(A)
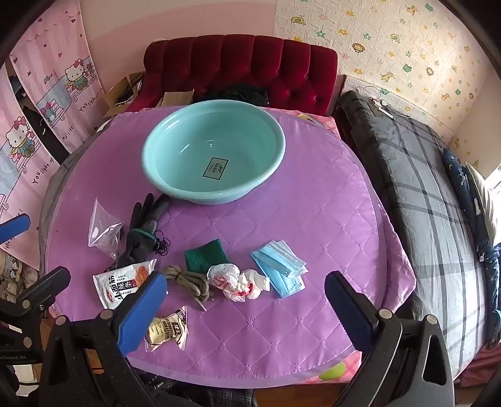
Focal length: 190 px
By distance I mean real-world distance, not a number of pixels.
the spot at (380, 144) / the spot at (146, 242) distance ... 1.107 m
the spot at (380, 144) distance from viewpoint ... 0.796 m
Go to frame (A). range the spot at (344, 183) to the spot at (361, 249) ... 0.153 m
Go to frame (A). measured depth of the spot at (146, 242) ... 0.294 m
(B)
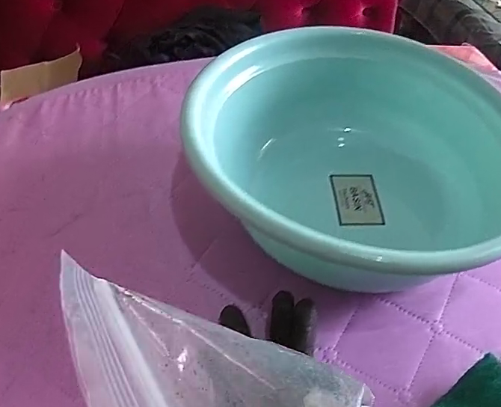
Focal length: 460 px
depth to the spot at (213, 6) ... 1.063 m
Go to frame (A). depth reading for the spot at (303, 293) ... 0.294 m
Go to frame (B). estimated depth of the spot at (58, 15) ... 1.007 m
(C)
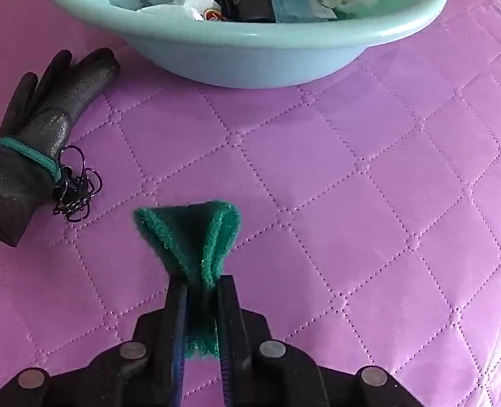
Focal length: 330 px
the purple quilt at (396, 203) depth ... 0.195 m
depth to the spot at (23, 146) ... 0.154 m
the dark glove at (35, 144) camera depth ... 0.161 m
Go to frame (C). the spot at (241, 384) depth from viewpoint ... 0.071 m
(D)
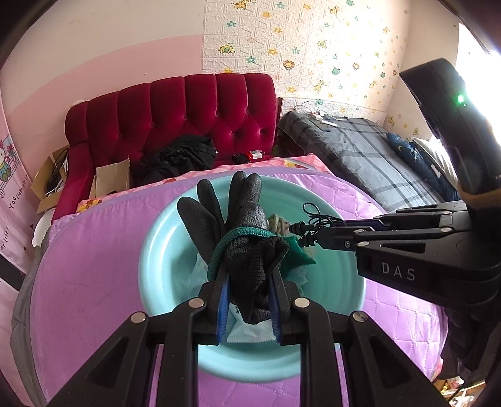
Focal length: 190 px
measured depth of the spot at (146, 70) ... 0.705 m
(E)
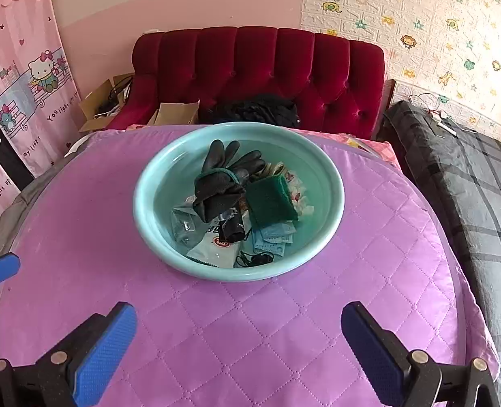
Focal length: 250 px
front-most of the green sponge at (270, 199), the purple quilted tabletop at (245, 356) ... the purple quilted tabletop
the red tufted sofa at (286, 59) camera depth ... 0.997 m
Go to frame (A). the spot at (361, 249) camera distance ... 0.325 m
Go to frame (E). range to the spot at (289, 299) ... 0.300 m
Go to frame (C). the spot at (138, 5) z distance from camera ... 0.200 m
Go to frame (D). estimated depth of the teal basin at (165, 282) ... 0.204 m
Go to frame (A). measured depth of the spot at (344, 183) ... 0.391 m
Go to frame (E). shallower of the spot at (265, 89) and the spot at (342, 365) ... the spot at (342, 365)
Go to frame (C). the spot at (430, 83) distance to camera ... 0.221 m
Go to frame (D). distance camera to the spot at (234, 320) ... 0.215 m
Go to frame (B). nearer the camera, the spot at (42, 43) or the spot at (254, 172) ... the spot at (254, 172)
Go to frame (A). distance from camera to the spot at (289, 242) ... 0.334 m
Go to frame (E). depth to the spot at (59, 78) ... 1.041 m
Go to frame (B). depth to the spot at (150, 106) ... 0.472 m
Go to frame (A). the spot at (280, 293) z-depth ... 0.284 m
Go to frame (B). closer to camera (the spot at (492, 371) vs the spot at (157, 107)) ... the spot at (492, 371)
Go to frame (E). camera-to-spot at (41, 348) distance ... 0.227 m
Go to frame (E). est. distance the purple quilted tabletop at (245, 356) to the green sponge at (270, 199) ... 0.205 m
